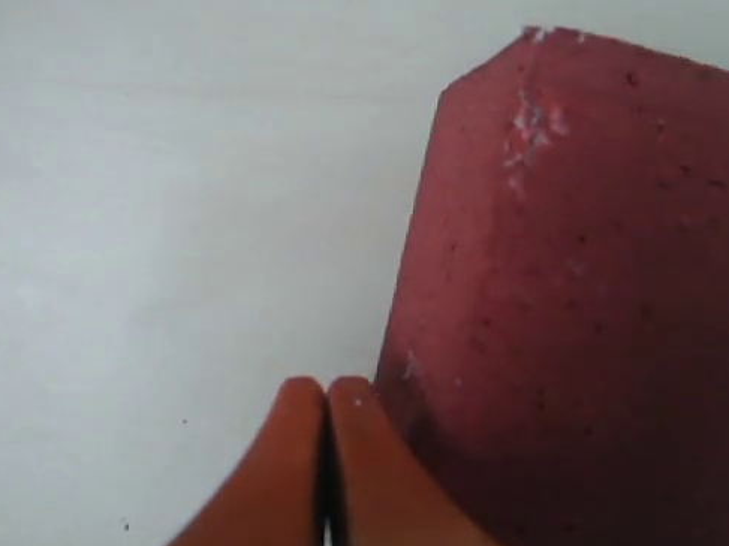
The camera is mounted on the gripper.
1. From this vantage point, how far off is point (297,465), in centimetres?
around 8.9cm
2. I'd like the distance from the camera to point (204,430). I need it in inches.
around 8.1in
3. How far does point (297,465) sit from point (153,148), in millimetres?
around 136mm
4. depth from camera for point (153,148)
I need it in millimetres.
around 201mm
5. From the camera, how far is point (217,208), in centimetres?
around 20.4cm
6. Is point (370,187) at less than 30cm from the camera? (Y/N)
Y
